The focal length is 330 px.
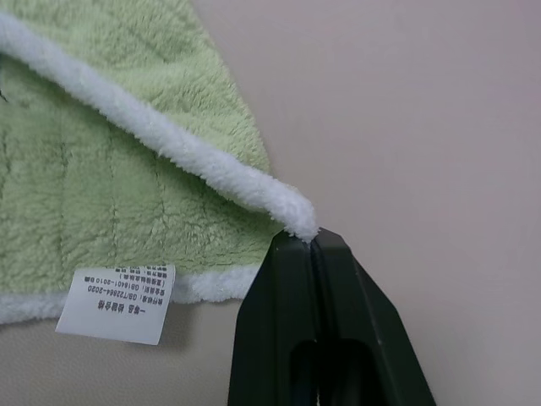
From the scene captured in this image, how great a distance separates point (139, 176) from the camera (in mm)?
96

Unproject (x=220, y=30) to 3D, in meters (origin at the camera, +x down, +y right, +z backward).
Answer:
(-0.064, -0.017, -0.123)

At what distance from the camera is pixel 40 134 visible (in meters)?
0.087

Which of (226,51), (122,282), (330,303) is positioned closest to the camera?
(330,303)

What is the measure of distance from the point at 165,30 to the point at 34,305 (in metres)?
0.090

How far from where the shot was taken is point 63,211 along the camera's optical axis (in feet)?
0.285

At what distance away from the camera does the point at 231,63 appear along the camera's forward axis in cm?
12.4

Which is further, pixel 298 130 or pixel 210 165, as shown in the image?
pixel 298 130

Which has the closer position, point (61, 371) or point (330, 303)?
point (330, 303)

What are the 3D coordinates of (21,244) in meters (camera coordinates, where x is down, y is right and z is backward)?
(0.010, -0.062, -0.083)

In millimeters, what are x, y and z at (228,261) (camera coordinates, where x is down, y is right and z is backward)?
(18, -12, -103)

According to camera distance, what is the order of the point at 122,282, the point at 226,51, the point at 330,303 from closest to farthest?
the point at 330,303 < the point at 122,282 < the point at 226,51

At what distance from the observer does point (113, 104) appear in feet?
0.273

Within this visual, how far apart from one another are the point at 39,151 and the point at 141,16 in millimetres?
53

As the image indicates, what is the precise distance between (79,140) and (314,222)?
6.8cm

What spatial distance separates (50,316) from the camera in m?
0.088

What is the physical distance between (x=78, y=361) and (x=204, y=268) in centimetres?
4.6

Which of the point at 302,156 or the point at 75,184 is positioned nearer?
the point at 75,184

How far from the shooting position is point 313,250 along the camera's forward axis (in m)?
0.077

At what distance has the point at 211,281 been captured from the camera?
101mm

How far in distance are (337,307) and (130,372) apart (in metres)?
0.075

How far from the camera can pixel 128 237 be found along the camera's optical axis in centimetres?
9.1
